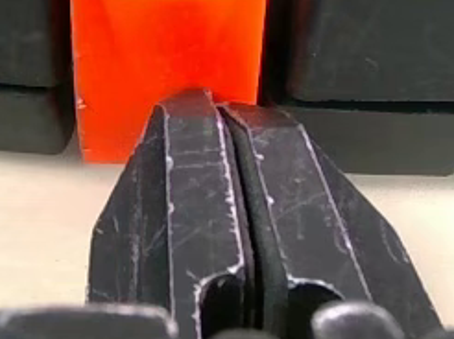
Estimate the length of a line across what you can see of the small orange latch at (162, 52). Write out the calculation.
Real size ≈ 2.8 cm
Edge pixels: (72, 52), (261, 52)
Apparent size = 261 - 72 = 189 px
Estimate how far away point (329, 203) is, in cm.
7.0
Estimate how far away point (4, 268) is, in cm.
12.9
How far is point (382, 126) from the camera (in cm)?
12.0
